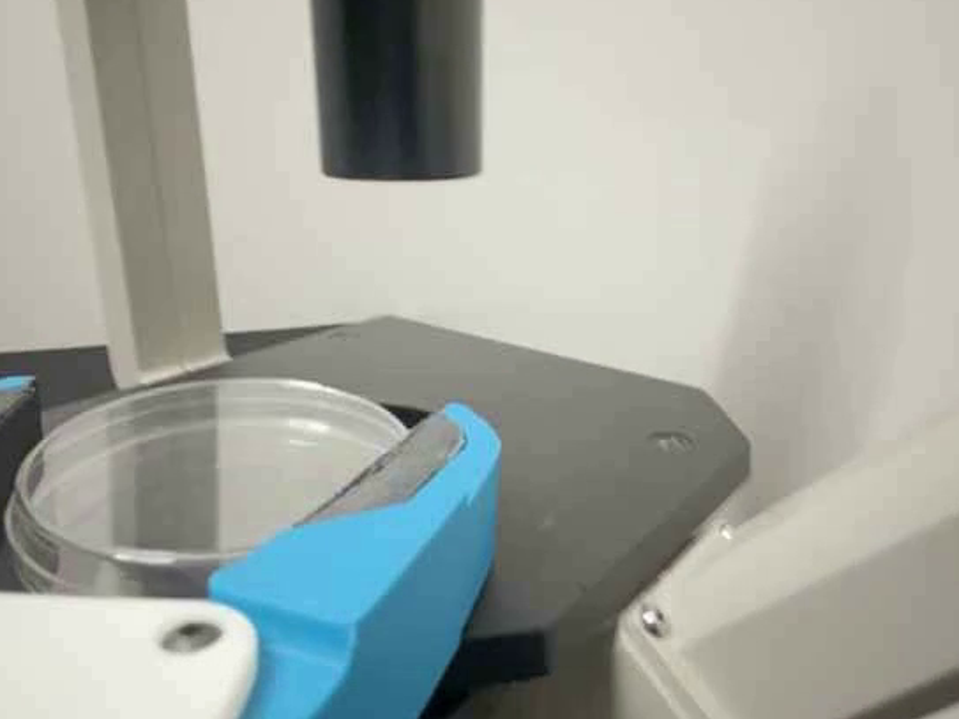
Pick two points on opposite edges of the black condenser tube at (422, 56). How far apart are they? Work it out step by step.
Actual span ≈ 4.3 cm
Edges: (315, 56), (481, 56)
Span in the image = 481 − 315 = 166 px
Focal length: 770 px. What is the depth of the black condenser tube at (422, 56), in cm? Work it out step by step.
Distance from the camera = focal length × actual span / span in the image = 770 × 4.3 / 166 = 19.9 cm
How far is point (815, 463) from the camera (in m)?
0.381
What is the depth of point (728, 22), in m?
0.351
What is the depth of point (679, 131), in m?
0.379
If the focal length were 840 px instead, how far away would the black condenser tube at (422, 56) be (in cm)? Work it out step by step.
Distance from the camera = focal length × actual span / span in the image = 840 × 4.3 / 166 = 21.8 cm
